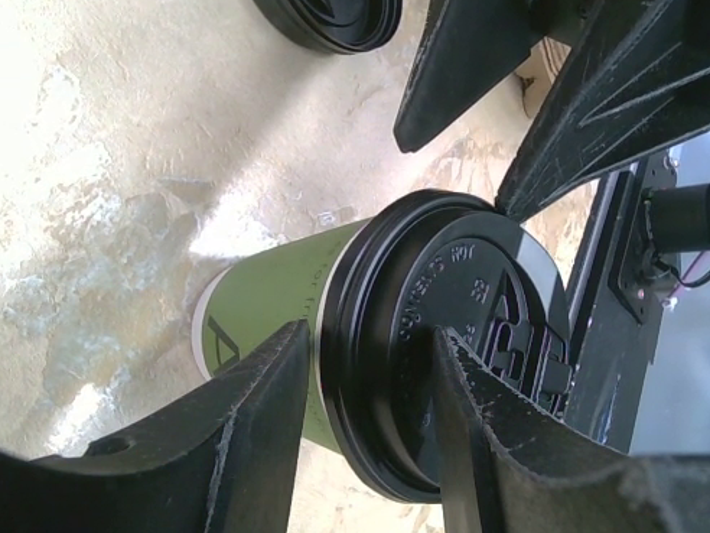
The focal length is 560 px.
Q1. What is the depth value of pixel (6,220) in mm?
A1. 190

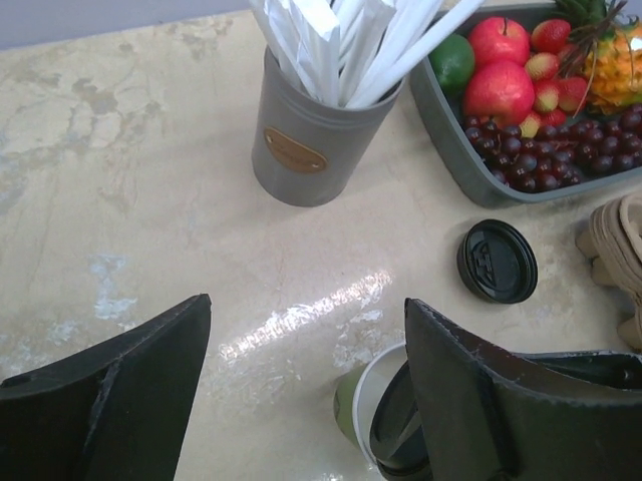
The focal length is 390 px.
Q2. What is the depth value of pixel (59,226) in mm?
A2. 338

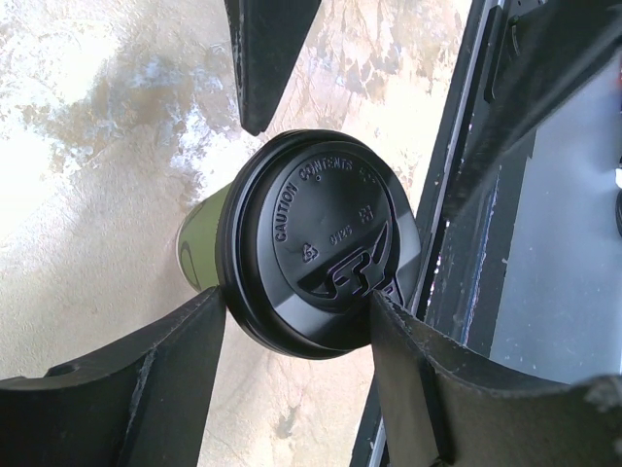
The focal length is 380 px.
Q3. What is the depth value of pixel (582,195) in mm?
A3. 563

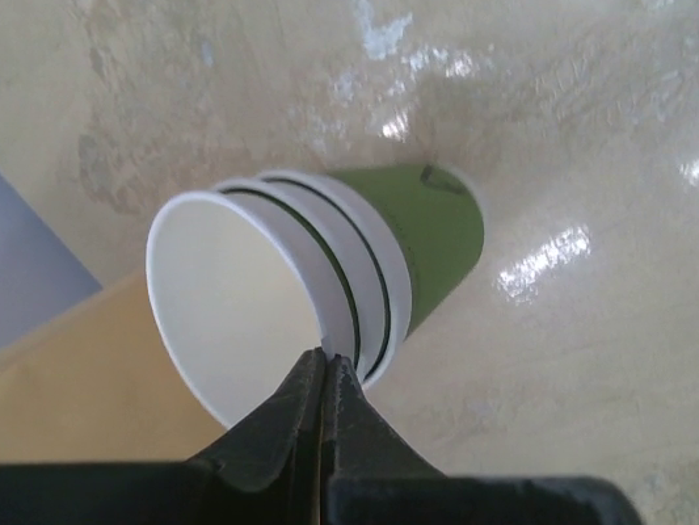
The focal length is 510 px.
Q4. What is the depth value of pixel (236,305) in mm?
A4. 191

